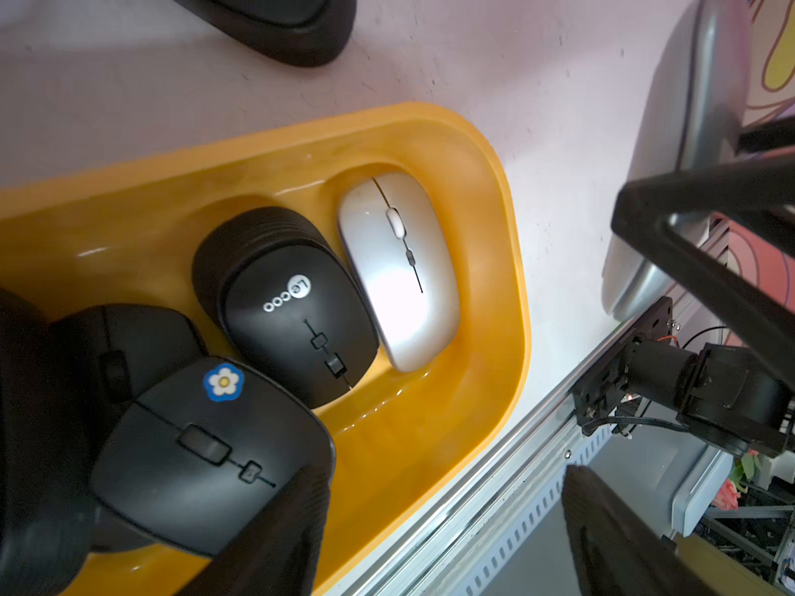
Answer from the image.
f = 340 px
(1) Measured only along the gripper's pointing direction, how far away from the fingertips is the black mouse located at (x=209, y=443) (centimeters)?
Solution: Roughly 2 centimeters
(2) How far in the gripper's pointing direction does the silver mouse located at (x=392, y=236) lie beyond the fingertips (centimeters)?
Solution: Roughly 11 centimeters
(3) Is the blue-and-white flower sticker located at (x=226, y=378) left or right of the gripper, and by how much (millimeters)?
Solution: 81 millimeters left
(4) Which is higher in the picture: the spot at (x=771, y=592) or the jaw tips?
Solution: The jaw tips
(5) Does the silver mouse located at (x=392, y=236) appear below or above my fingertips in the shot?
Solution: Above
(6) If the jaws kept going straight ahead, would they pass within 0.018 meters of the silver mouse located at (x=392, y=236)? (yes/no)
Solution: No
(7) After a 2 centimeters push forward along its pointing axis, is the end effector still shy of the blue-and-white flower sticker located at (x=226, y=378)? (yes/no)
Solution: Yes
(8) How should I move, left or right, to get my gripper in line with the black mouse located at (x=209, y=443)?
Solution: Left
